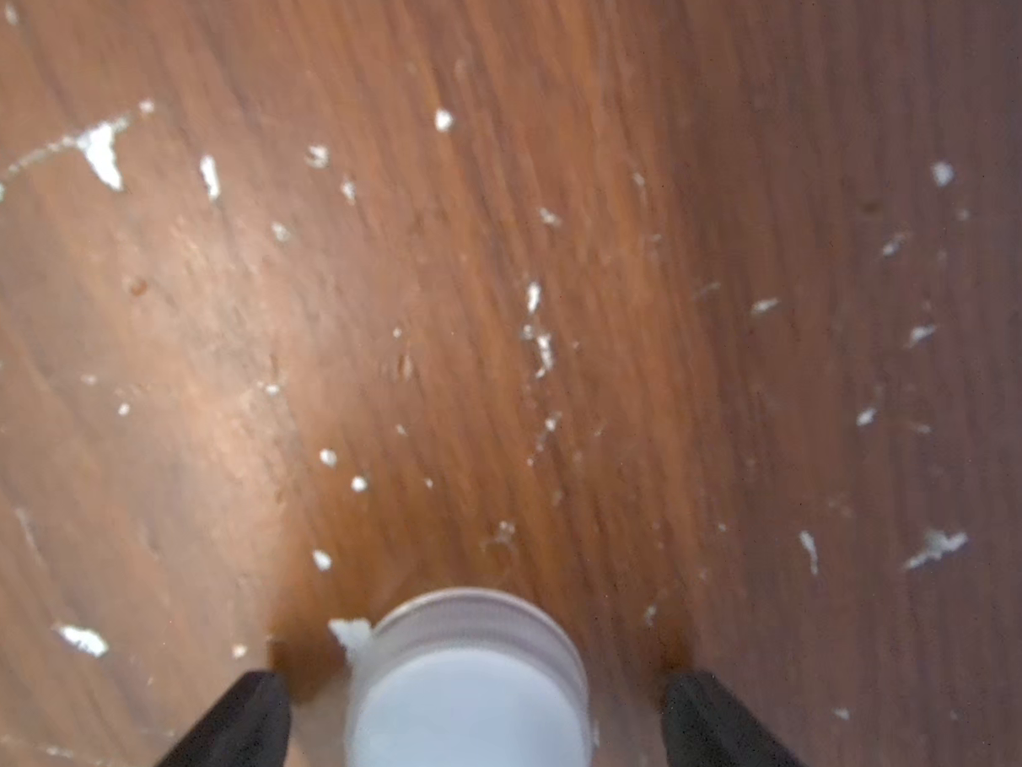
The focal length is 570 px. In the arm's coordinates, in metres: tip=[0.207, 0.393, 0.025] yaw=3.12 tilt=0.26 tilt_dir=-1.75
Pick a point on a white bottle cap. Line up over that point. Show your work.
White bottle cap: at (465, 722)
Spot straight below the gripper: (455, 702)
Gap right in the image ~ 0.001 m
Gap up in the image ~ 0.003 m
Image right, in the arm's axes = (cos(yaw), sin(yaw)) = (cos(3.12), sin(3.12)) = (-1.000, 0.022)
Image up, in the arm's axes = (-sin(yaw), cos(yaw)) = (-0.022, -1.000)
Move = gap right * image right + gap up * image up = 0.001 * (-1.000, 0.022) + 0.003 * (-0.022, -1.000) = (-0.001, -0.003) m
Goal = tip + move = (0.207, 0.393) + (-0.001, -0.003) = (0.206, 0.390) m
Length of the move = sqrt((-0.001)**2 + (-0.003)**2) = 0.003 m
Lined up to begin with (within 0.02 m)? 0.003 < 0.02, so yes
